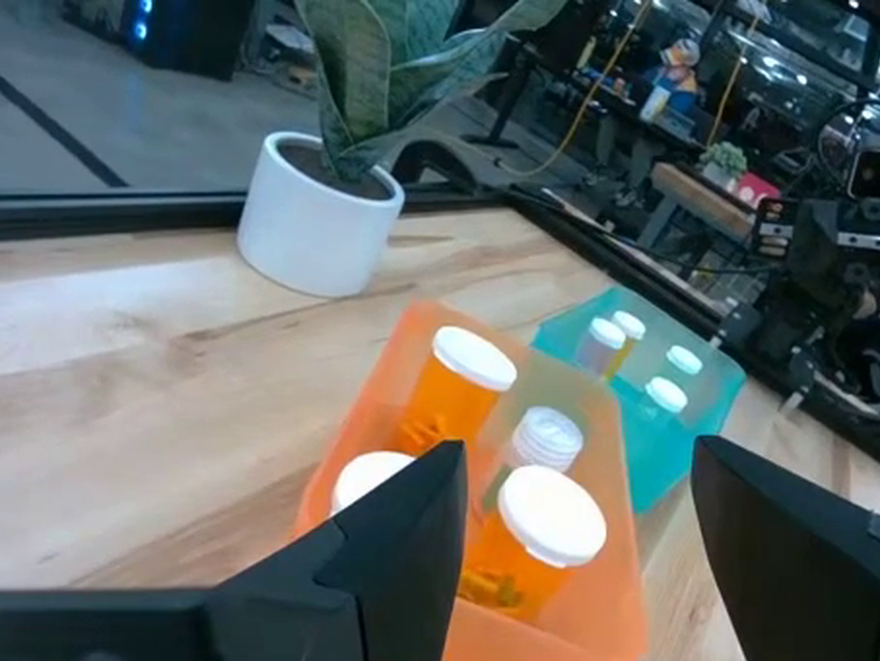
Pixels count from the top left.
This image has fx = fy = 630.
Question: lateral offset of the white cap at (467, 352) from the end effector's fingertips. I need it in m.
Answer: 0.035 metres left.

Question: Is the gripper going to be short of the teal bin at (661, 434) even after moving 0.5 metres in the direction it points? Reply YES or NO.
Answer: NO.

Question: Measure the sideways offset of the teal bin from the jaws. I need it in m.
Answer: 0.078 metres right.

Question: With 0.4 metres more along my pointing direction, would I still be short of the white cap at (467, 352)? Reply YES or NO.
Answer: NO.

